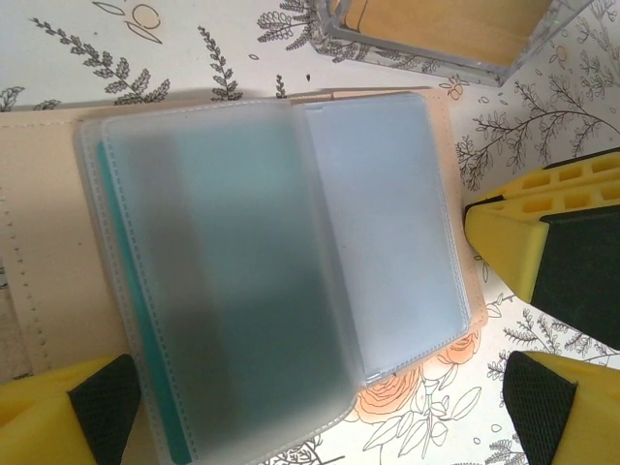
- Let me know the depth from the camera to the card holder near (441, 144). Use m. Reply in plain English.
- Around 0.163 m.
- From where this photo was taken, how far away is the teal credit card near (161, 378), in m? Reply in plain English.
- Approximately 0.100 m.
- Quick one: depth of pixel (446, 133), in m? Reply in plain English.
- About 0.166 m from the camera.
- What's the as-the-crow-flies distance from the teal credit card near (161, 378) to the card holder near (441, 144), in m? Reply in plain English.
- I get 0.139 m.
